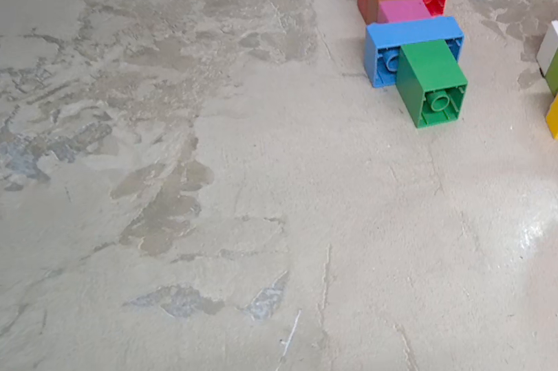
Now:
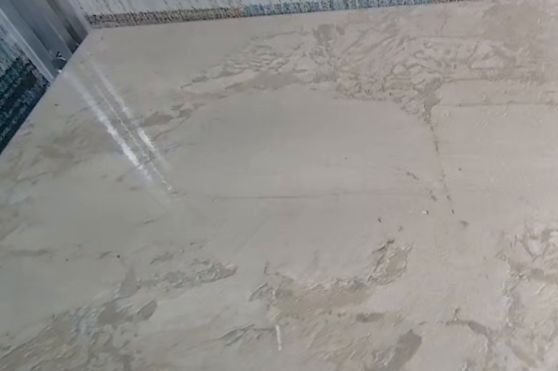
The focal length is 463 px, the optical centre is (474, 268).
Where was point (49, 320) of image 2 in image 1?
out of view
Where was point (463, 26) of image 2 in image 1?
out of view
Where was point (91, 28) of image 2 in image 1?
out of view
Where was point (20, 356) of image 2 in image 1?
out of view
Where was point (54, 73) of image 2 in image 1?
out of view
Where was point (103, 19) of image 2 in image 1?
out of view
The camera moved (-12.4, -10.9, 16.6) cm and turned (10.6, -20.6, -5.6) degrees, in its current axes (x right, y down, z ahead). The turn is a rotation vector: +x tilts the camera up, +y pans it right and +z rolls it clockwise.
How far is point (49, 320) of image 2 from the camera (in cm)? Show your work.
In image 1: out of view, so can't triangulate
Depth by eye ≈ 20.1 cm
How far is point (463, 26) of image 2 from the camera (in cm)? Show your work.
In image 1: out of view, so can't triangulate
Depth by eye ≈ 33.0 cm
